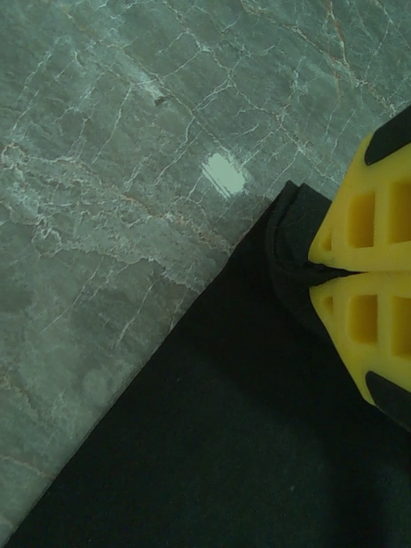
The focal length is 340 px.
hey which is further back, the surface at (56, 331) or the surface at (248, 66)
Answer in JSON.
{"estimate": "surface at (248, 66)"}
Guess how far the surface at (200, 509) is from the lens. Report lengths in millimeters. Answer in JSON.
{"estimate_mm": 125}
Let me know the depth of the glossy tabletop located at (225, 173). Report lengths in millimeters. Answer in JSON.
{"estimate_mm": 153}
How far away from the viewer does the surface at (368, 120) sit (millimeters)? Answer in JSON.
{"estimate_mm": 184}
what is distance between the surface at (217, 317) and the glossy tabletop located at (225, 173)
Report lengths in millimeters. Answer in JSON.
{"estimate_mm": 65}
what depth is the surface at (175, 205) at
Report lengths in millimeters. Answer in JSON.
{"estimate_mm": 144}
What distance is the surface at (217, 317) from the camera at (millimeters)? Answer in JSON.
{"estimate_mm": 140}
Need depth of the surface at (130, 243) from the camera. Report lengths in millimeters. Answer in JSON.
{"estimate_mm": 136}
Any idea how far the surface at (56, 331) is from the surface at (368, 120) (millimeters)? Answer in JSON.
{"estimate_mm": 190}
